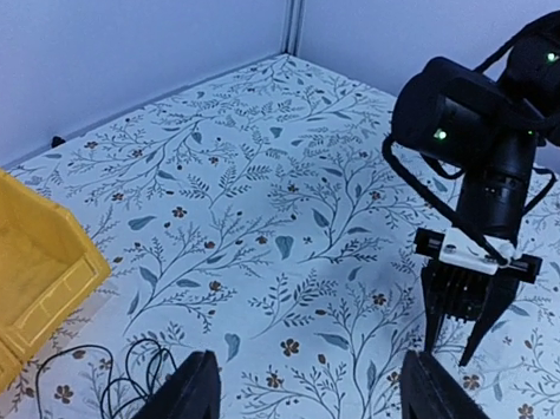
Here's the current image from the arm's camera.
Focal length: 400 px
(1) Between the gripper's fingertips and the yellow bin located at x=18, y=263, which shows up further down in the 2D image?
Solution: the gripper's fingertips
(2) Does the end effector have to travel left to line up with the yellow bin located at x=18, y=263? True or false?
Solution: true
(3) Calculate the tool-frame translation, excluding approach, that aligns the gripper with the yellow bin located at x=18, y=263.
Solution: 298 millimeters to the left, then 144 millimeters down
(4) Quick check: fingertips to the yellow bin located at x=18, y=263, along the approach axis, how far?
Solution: 192 millimeters
